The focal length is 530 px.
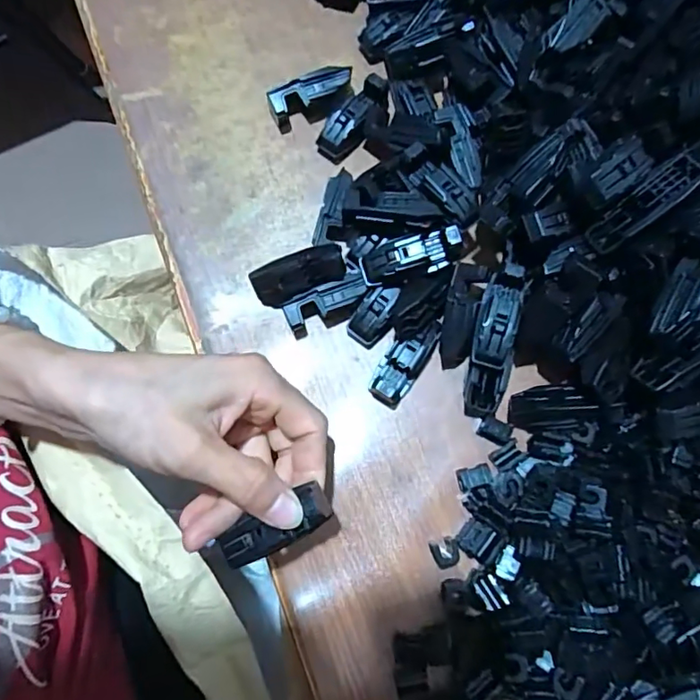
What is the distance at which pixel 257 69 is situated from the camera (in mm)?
334

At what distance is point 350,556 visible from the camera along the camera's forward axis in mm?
274

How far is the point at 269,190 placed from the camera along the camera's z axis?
1.038 ft

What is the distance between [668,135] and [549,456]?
6.56 inches

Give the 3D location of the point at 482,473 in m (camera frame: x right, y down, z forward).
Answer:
(0.069, 0.064, 0.274)

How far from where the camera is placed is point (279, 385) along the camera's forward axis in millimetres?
232

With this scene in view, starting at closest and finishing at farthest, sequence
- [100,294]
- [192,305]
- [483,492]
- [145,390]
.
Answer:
[145,390], [483,492], [192,305], [100,294]

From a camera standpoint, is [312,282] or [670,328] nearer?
[670,328]

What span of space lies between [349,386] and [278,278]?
71mm

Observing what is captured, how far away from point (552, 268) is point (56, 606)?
1.046 ft

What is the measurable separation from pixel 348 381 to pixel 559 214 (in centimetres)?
13.9

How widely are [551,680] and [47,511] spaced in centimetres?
27.7

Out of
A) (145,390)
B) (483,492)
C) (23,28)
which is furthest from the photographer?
(23,28)

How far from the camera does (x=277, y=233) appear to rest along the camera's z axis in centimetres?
31.1

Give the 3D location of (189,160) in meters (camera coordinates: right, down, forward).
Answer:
(-0.097, -0.115, 0.319)

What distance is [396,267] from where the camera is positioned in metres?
0.275

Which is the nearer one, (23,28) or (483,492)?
(483,492)

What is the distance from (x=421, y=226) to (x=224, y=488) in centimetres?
16.3

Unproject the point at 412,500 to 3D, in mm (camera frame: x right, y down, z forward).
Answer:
(33, 80, 279)

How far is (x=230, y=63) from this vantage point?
13.13 inches

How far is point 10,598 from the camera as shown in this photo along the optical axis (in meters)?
0.269

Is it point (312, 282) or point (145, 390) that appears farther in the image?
point (312, 282)

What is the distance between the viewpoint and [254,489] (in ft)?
0.690
